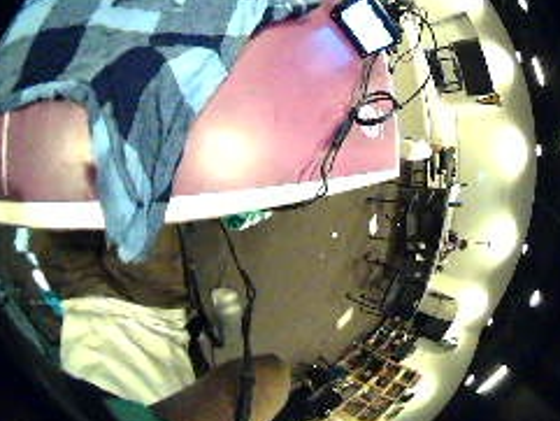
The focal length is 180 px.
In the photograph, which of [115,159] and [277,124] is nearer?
[115,159]

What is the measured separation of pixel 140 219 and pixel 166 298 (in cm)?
33.9

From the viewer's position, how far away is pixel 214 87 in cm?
15.2

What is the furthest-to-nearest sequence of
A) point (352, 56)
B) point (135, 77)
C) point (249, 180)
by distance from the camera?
point (352, 56), point (249, 180), point (135, 77)

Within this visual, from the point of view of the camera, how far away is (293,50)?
20.5 centimetres

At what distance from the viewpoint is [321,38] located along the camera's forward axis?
0.233 metres

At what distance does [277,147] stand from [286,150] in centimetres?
1.5

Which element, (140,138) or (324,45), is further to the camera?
(324,45)

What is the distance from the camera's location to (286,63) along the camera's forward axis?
20.3 centimetres

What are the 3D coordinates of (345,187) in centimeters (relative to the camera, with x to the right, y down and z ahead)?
(11.5, -3.8, 31.0)

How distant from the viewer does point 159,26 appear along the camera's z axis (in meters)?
0.097

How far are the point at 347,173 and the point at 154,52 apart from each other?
1.089 ft

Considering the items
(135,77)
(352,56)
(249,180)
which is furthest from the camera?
(352,56)

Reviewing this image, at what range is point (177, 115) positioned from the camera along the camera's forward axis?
13.8 centimetres

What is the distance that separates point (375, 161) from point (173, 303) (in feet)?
1.903

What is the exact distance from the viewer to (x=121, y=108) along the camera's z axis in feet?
0.347

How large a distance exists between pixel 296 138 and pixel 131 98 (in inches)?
7.97

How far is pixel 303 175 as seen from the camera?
0.814ft

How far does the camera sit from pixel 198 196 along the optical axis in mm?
173

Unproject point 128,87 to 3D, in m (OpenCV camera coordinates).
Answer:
(-0.140, -0.108, 0.103)

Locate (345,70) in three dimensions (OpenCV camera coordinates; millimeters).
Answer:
(139, -266, 277)

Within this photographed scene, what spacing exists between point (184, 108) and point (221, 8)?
0.156m

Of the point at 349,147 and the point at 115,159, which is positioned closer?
the point at 115,159
